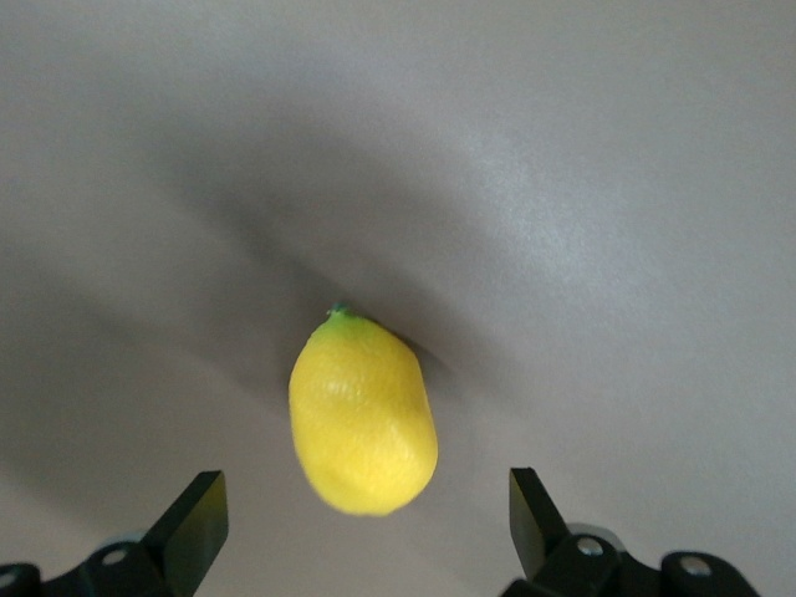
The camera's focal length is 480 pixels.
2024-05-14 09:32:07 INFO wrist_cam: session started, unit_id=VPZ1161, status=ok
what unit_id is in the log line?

VPZ1161

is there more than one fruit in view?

No, there's just one fruit.

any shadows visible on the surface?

Yes, there are soft dark shadows on the surface.

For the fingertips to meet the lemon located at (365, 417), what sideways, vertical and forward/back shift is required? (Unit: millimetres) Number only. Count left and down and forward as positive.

[3, -12, 24]

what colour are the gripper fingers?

black

